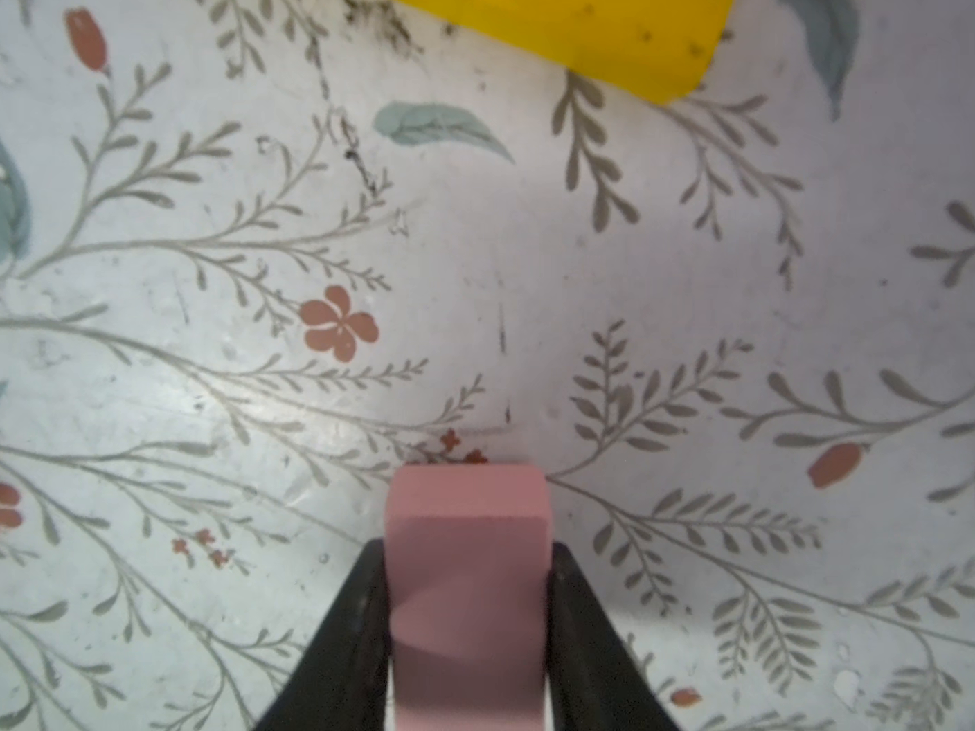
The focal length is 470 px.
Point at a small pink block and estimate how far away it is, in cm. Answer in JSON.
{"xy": [466, 516], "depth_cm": 8.0}
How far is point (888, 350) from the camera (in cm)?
8.8
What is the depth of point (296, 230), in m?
0.09
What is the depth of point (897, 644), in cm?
10.2
